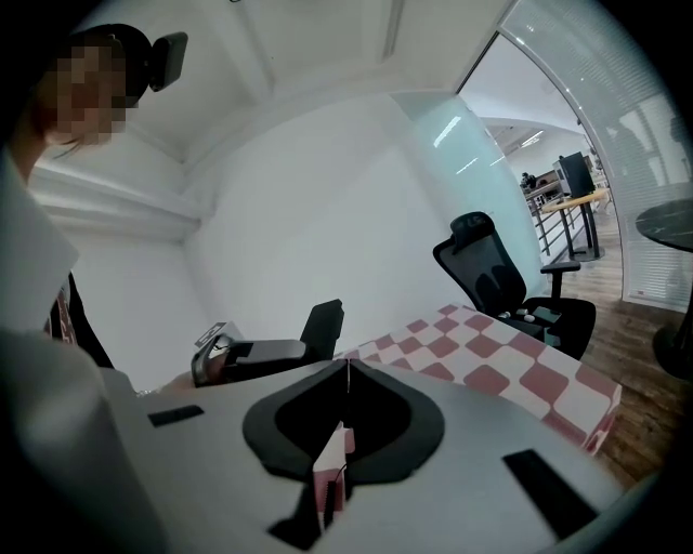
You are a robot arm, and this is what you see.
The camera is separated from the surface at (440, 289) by 1.193 meters.
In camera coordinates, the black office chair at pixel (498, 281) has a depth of 0.763 meters.
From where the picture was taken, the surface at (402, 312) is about 1.203 meters away.
